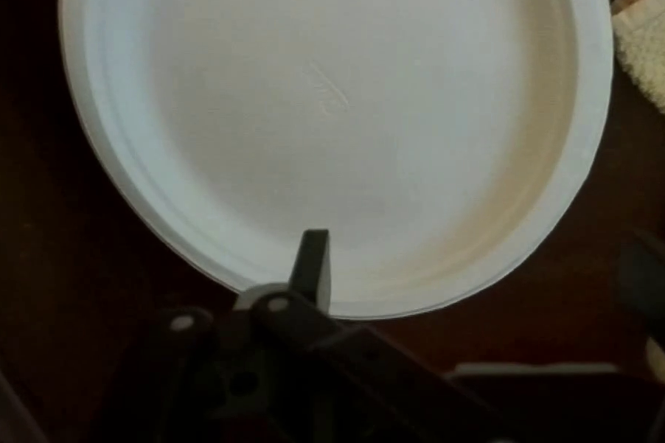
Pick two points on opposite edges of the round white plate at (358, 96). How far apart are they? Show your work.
Physical size ≈ 25.5 cm
Opposite edges: (78, 116), (606, 116)
Size in the image = 606 - 78 = 528 px
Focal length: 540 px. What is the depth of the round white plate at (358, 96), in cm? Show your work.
Distance = focal length × physical size / size in the image = 540 × 25.5 / 528 = 26.1 cm
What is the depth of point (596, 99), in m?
0.236
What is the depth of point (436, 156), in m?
0.272
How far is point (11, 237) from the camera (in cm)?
25.5
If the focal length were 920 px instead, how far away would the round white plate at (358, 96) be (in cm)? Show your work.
Distance = focal length × physical size / size in the image = 920 × 25.5 / 528 = 44.4 cm
